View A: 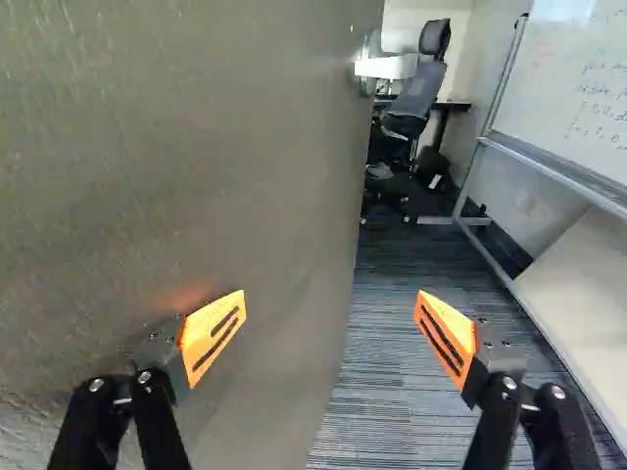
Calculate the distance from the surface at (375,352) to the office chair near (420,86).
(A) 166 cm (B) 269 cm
(A)
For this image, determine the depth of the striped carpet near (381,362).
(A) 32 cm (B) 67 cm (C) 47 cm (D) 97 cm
(D)
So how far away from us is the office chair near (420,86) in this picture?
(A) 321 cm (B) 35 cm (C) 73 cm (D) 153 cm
(D)
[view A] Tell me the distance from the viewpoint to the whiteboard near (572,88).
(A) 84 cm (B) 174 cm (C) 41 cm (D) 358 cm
(A)
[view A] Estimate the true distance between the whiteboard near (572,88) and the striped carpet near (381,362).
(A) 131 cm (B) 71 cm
(A)
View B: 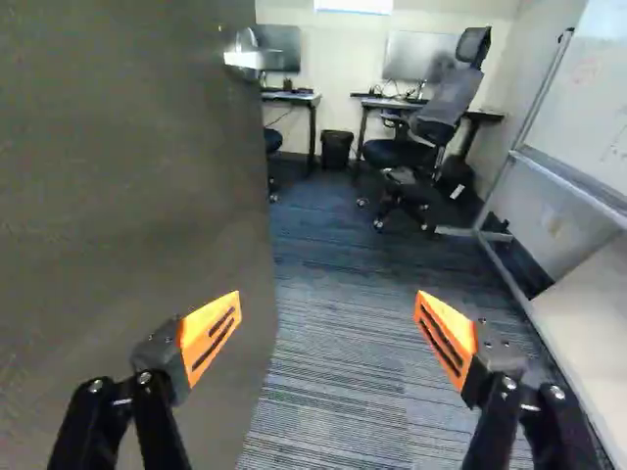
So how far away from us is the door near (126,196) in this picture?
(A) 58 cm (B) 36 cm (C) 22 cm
(C)
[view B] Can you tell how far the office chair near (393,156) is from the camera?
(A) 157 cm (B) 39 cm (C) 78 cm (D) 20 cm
(A)
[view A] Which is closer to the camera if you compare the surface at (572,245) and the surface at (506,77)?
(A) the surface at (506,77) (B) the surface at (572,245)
(B)
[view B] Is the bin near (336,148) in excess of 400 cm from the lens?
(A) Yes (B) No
(B)
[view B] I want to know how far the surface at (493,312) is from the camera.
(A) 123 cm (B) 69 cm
(A)
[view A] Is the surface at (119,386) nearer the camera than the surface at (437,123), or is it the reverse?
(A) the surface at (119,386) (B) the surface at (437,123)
(A)
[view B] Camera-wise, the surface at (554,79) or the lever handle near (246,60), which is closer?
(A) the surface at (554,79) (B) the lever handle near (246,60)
(B)
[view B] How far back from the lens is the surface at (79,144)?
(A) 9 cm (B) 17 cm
(B)
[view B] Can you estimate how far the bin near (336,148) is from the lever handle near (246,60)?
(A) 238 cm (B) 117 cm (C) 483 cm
(A)
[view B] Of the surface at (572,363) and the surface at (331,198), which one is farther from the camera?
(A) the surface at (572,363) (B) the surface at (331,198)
(B)
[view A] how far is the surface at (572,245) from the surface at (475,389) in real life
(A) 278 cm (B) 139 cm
(B)
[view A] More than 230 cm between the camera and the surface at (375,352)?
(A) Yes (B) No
(B)
